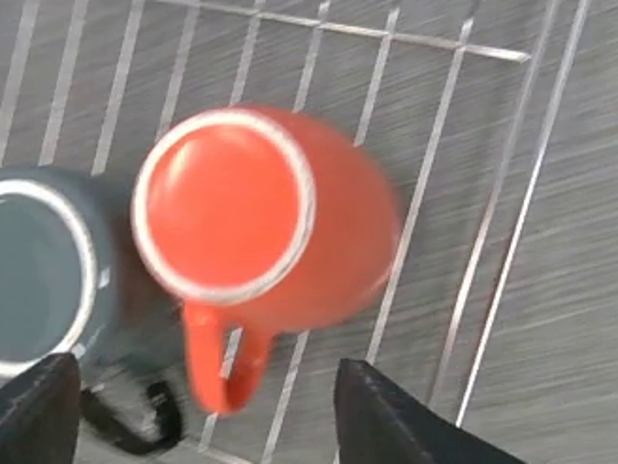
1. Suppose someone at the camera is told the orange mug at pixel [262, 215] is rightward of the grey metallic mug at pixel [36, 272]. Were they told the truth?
Yes.
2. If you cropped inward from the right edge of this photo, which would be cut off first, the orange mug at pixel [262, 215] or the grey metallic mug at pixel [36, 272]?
The orange mug.
